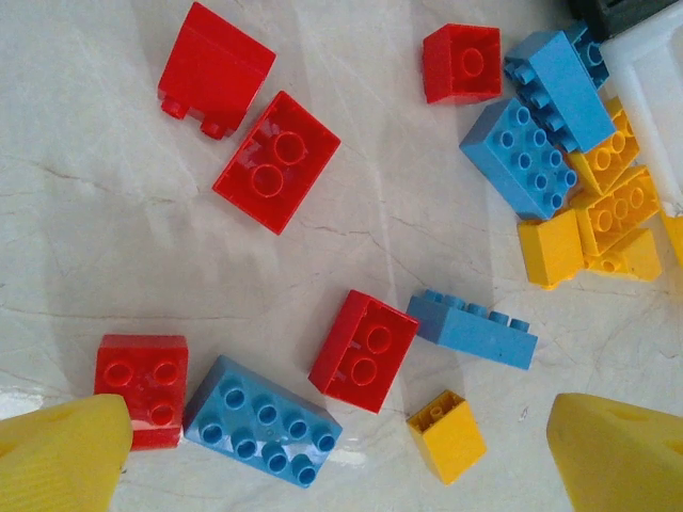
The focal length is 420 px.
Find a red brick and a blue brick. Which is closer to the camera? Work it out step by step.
Red brick: at (363, 350), depth ≈ 19.3 cm
Blue brick: at (261, 421), depth ≈ 17.2 cm
Comparison: 17.2 < 19.3
Closer to the camera: blue brick
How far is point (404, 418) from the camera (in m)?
0.229
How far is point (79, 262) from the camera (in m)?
0.160
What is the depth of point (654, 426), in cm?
7.2
